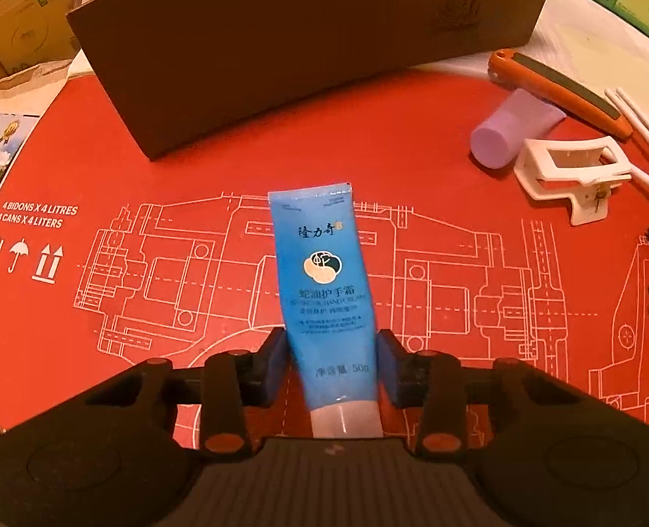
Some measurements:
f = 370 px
what's the real distance the red mat at <443, 155> to the brown box at <294, 55>
Report lengths in cm.
Answer: 10.9cm
I need to know if the spot at pixel <307, 64> is closer than 8cm to the camera. Yes or no?
Answer: no
So how far away from us is the blue tube at <325, 279> in this picture in cm?
Answer: 16.5cm
Say whether the red mat at <443, 155> is located less than 50cm from the camera that shot this. Yes or no?
Answer: yes
How far is the blue tube at <325, 279> located from the spot at pixel <307, 64> in cm?
Answer: 13.6cm
